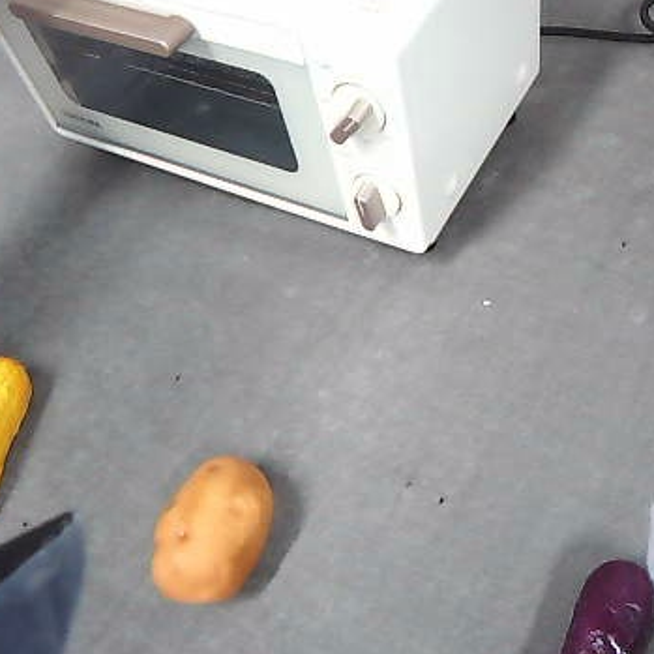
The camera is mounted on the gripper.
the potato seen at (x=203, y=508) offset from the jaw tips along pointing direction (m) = 0.31
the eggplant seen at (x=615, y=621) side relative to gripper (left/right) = right
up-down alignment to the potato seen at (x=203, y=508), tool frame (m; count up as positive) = -0.18
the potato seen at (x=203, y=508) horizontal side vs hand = left
